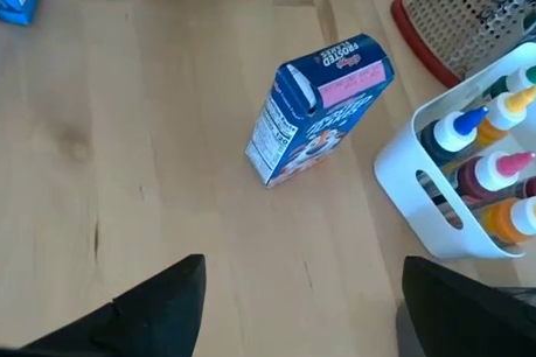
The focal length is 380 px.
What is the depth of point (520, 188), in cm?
31.5
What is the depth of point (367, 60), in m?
0.241
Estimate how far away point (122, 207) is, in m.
0.306
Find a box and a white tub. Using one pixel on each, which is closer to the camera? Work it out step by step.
Box: pixel (318, 107), depth ≈ 22.8 cm
White tub: pixel (420, 216), depth ≈ 34.0 cm
Depths: 22.8 < 34.0
Closer: box
